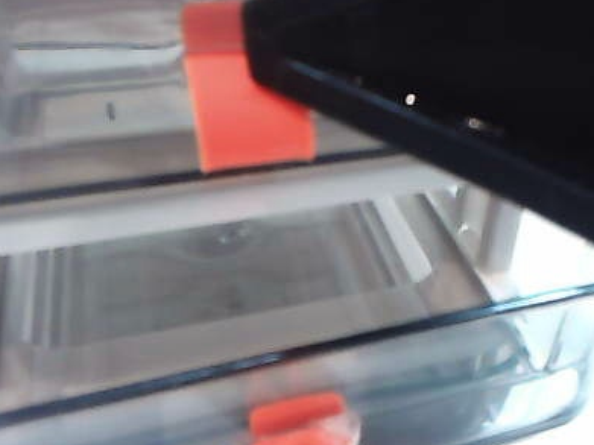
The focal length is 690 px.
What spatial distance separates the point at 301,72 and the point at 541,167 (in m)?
0.038

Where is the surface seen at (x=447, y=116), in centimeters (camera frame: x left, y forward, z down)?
(-1.9, 8.7, -1.4)

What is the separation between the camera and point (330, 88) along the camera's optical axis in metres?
0.097

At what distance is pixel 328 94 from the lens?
9.7 cm

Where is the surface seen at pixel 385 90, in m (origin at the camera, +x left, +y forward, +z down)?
(-0.012, 0.093, -0.018)

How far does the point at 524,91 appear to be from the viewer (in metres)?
0.081

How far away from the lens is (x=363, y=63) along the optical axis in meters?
0.094

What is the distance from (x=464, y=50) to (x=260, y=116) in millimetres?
35

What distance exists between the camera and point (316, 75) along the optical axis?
9.8 cm

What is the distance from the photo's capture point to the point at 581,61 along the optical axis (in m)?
0.076

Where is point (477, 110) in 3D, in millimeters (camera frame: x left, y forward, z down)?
(-23, 86, -14)

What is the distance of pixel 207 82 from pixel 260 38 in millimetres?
10

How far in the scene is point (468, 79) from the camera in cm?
8.5

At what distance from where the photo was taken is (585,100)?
0.076 metres

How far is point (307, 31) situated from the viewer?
0.098 metres
